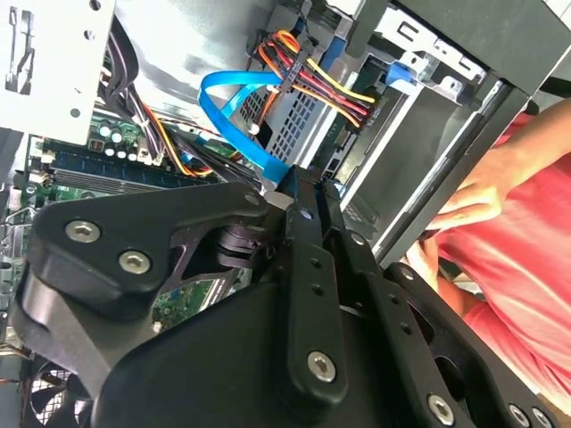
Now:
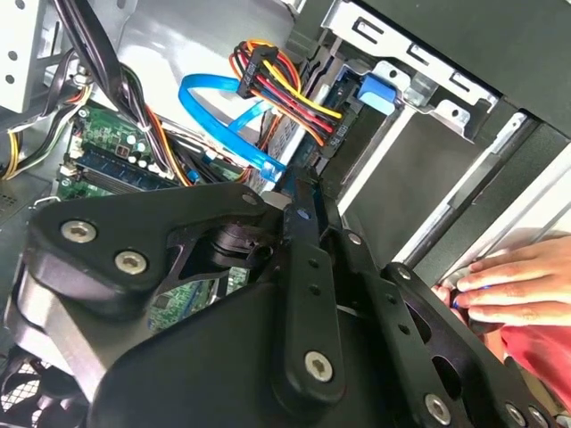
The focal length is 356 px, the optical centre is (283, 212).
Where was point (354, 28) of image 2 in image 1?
[398, 31]
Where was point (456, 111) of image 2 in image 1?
[453, 84]
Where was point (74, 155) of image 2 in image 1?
[46, 159]
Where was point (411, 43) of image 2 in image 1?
[437, 37]
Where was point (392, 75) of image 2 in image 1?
[413, 61]
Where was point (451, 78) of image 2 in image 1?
[460, 62]
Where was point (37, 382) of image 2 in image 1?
[64, 392]
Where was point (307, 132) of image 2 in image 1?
[336, 114]
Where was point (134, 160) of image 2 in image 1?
[112, 152]
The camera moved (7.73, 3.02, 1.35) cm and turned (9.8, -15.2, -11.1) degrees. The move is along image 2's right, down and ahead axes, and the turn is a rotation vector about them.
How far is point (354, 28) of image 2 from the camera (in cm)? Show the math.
In image 1: (398, 31)
Lens distortion: small
Without the rotation = (398, 31) rotated by (-9.8, 15.2, 11.1) degrees = (533, 119)
Disparity in x = 533 - 354 = 179 px
Pixels from centre = 533 - 283 = 250 px
Depth = (focal length * move right - pixels from centre * move ahead) / disparity = (356 * 7.73 - 250 * 1.35) / 179 = (2751.88 - 337.5) / 179 = 2414.38 / 179 = 13.5 cm
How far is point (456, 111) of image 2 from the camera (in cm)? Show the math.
In image 1: (453, 84)
Lens distortion: small
Without the rotation = (453, 84) rotated by (-9.8, 15.2, 11.1) degrees = (598, 181)
Disparity in x = 598 - 456 = 142 px
Pixels from centre = 598 - 283 = 315 px
Depth = (focal length * move right - pixels from centre * move ahead) / disparity = (356 * 7.73 - 315 * 1.35) / 142 = (2751.88 - 425.25) / 142 = 2326.63 / 142 = 16.4 cm
